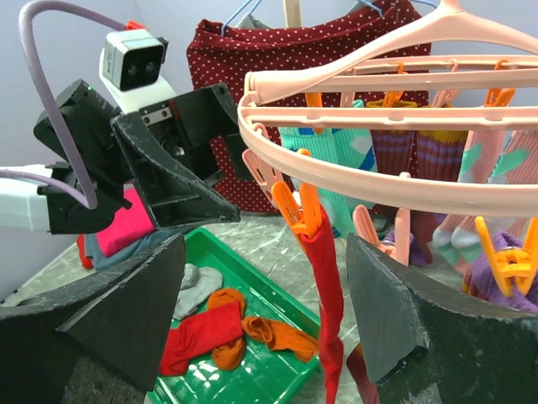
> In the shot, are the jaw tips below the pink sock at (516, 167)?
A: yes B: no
A
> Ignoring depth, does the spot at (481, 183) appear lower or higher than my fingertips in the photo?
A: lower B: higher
B
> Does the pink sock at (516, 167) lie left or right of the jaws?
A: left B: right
B
